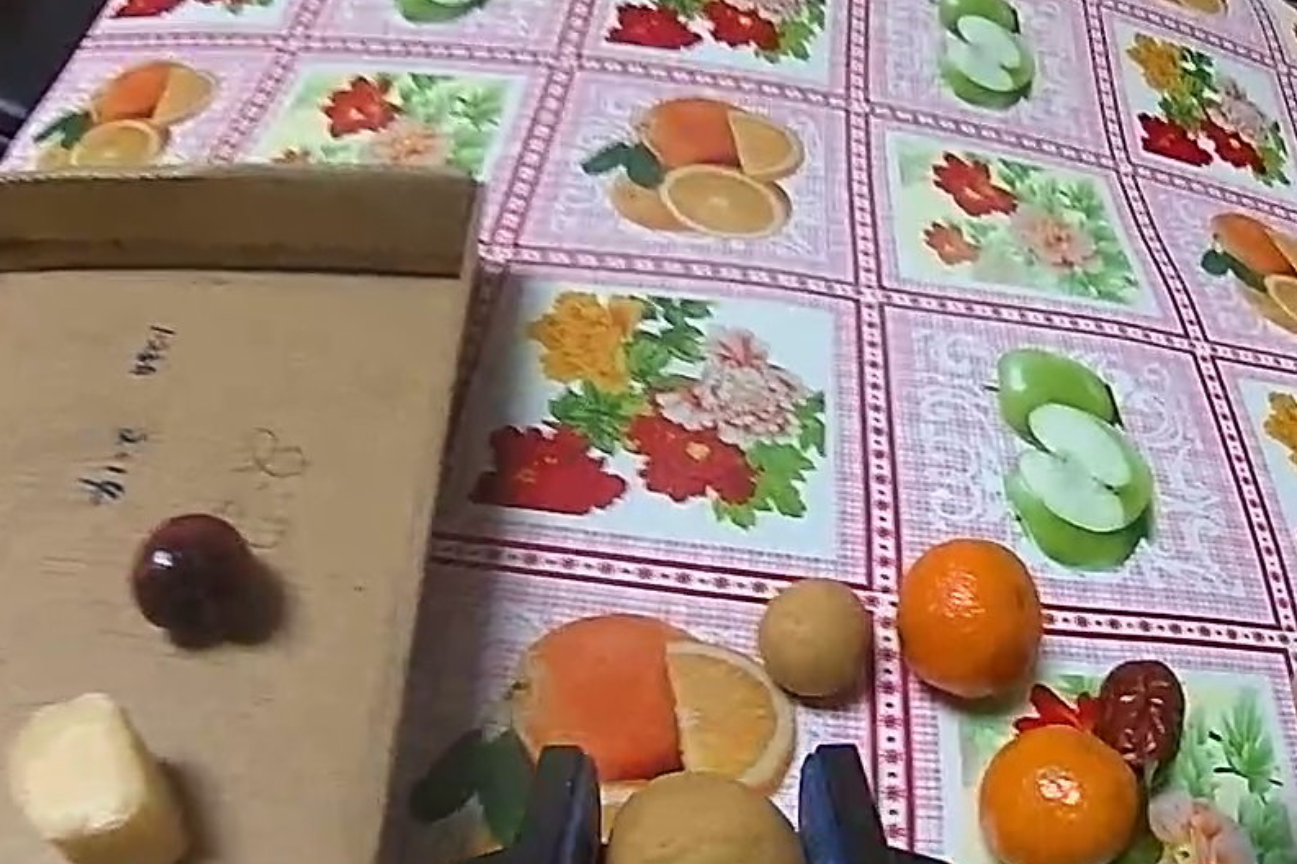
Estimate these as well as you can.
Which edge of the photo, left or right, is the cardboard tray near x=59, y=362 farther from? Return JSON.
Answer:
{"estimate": "right"}
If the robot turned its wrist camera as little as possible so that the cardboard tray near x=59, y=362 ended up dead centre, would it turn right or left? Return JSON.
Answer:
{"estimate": "left"}
